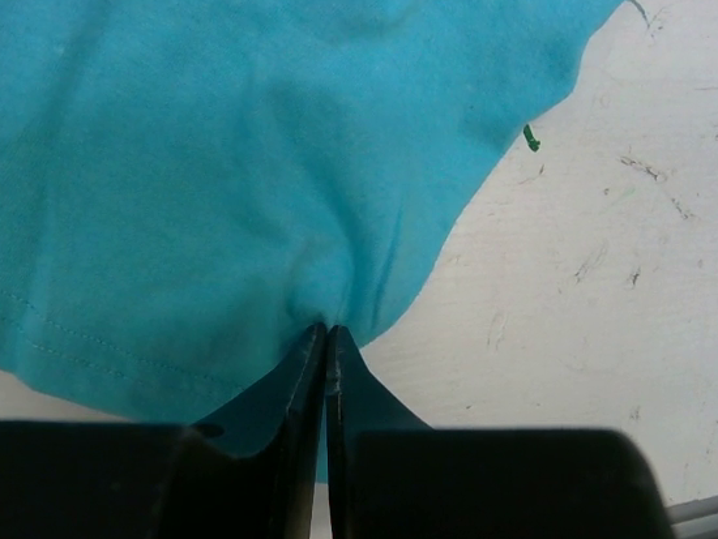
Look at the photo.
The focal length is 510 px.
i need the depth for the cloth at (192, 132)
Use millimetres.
approximately 123 millimetres
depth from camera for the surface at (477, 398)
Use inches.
approximately 6.6 inches
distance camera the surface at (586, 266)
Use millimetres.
approximately 164 millimetres
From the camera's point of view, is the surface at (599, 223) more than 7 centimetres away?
yes
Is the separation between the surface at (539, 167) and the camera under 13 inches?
yes
